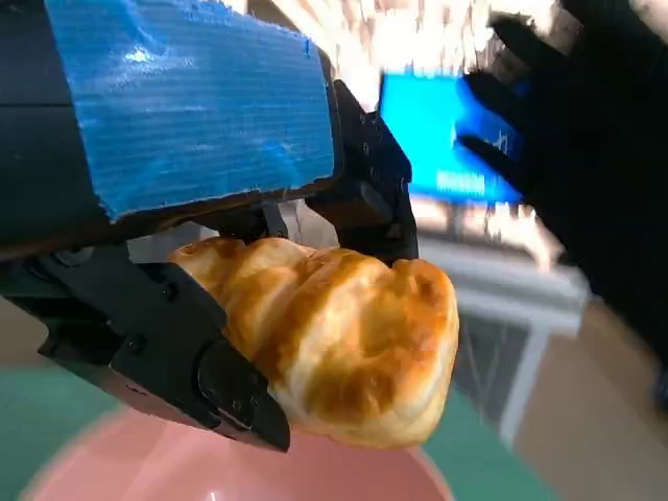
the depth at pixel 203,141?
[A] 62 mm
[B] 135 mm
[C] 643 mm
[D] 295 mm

[A] 62 mm

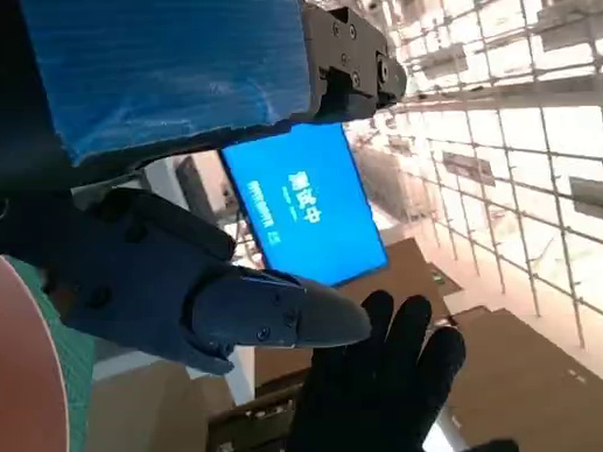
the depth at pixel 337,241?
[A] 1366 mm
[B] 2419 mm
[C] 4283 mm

[A] 1366 mm

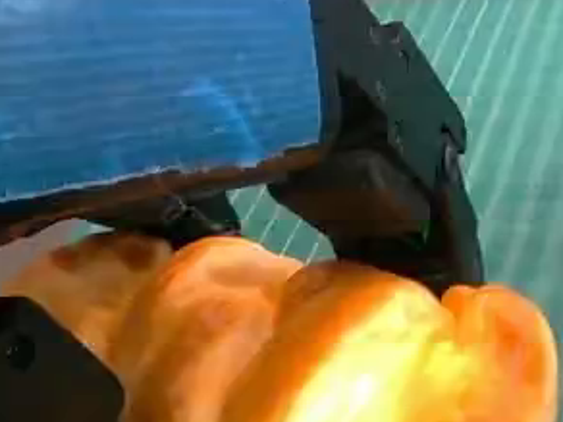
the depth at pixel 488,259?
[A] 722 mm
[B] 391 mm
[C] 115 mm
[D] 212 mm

[D] 212 mm

